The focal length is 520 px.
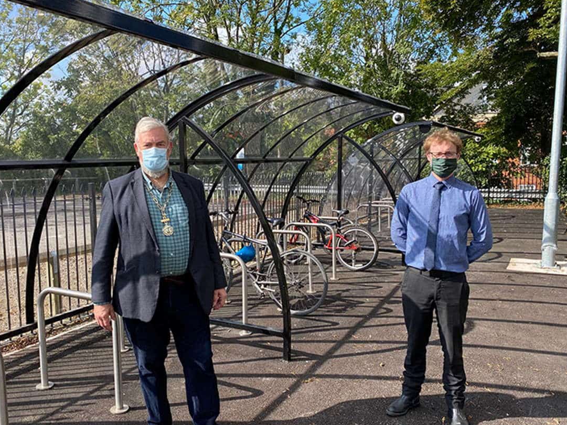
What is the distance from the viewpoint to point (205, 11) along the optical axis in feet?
64.4

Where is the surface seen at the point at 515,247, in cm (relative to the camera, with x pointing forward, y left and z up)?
(1015, -448, -68)

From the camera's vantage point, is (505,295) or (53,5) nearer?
(53,5)

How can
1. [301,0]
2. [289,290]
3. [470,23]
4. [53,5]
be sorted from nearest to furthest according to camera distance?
[53,5] < [289,290] < [470,23] < [301,0]

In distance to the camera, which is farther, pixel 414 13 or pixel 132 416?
pixel 414 13

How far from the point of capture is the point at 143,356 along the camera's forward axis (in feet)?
9.08

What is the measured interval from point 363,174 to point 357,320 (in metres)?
7.41

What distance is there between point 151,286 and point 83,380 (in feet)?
5.83

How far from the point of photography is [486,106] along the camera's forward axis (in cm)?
2233

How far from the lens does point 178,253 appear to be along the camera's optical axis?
8.95ft

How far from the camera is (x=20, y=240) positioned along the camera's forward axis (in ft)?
37.9

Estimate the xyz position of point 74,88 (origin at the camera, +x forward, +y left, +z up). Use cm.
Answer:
(453, 185, 109)

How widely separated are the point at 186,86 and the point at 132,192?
274 centimetres

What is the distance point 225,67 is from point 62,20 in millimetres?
1693

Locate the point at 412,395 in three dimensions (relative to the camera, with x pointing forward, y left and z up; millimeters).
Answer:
(3400, -842, -1202)

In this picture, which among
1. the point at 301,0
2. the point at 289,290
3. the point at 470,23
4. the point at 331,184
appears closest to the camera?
the point at 289,290

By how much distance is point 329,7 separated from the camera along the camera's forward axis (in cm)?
2145

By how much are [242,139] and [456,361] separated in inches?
214

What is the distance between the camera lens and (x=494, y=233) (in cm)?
1204

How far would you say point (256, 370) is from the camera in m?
4.12

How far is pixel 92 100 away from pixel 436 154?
3236 millimetres

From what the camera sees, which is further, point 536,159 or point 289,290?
point 536,159

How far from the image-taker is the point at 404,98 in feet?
68.8
